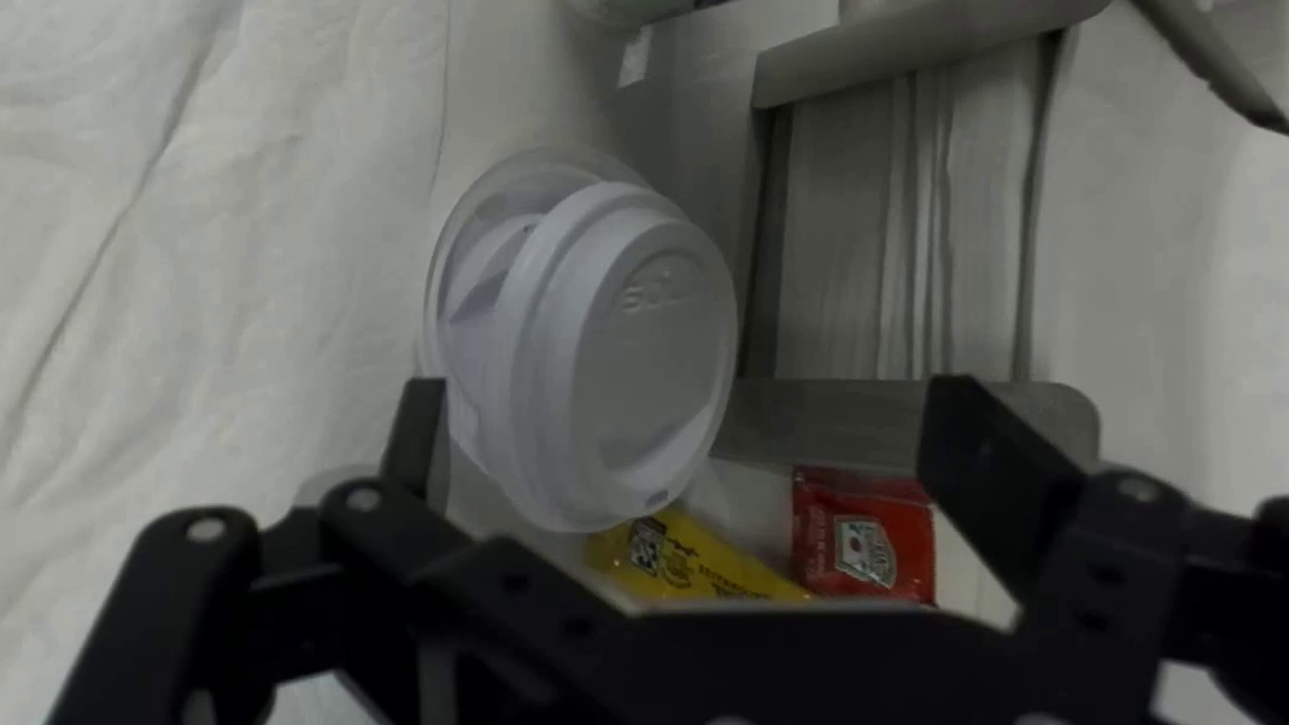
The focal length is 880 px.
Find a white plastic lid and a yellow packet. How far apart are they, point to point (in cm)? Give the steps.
White plastic lid: pixel (579, 340), depth ≈ 17.8 cm
Yellow packet: pixel (658, 554), depth ≈ 24.7 cm
Difference in the image plane ≈ 6.9 cm
Depth difference = 24.7 - 17.8 = 6.9 cm
Distance = √(difference in the image plane² + depth difference²) = √(6.9² + 6.9²) = 9.8 cm
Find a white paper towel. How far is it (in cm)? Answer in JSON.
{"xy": [97, 53], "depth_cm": 17.3}
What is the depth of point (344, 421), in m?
0.20
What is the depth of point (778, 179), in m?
0.29
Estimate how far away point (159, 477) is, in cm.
17.6
